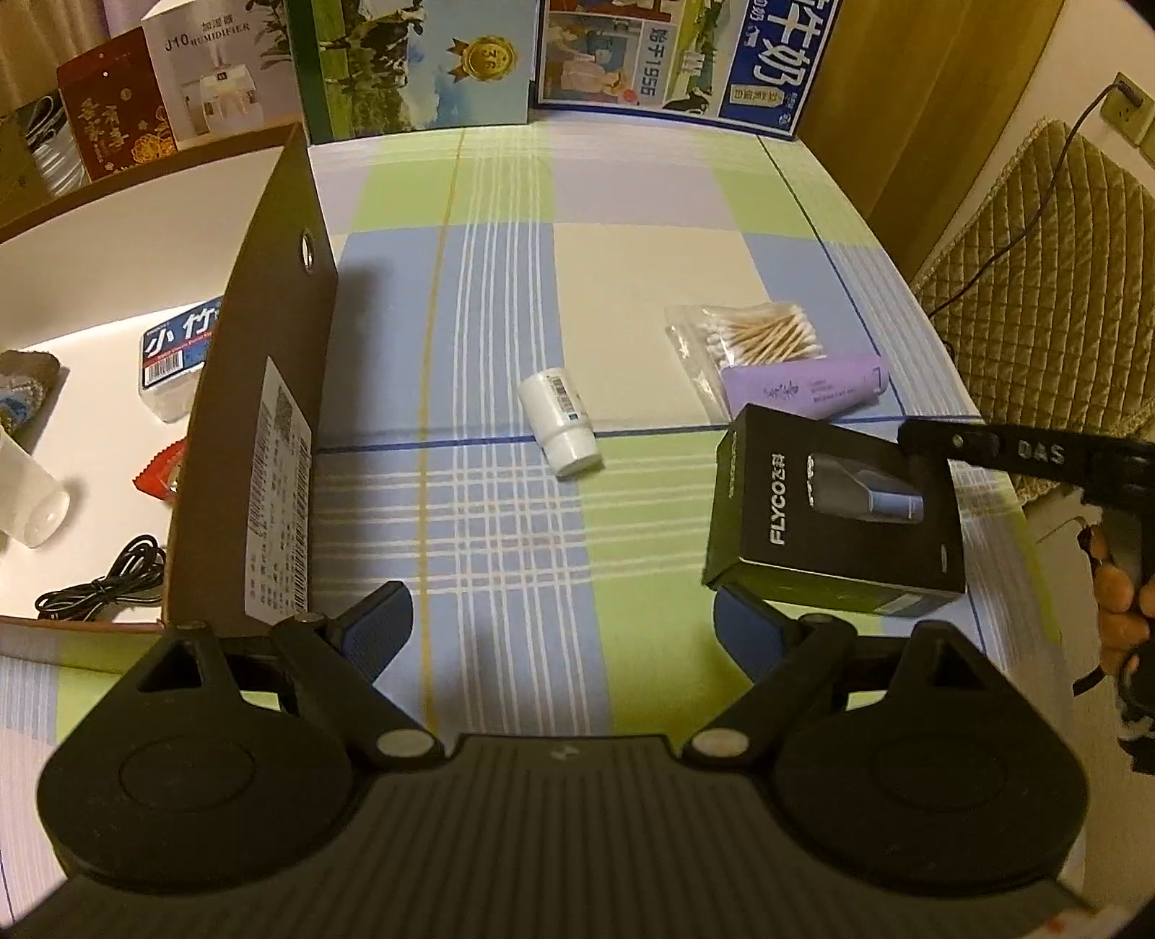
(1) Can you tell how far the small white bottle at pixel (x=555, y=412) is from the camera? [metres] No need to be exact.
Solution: 0.25 metres
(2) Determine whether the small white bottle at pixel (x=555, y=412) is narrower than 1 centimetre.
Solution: nope
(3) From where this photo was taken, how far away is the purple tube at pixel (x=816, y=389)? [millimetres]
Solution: 276 millimetres
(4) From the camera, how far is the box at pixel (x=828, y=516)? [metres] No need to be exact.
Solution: 0.21 metres
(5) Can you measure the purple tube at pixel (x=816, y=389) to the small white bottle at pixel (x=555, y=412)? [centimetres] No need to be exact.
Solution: 15 centimetres
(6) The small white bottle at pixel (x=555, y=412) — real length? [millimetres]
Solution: 51 millimetres
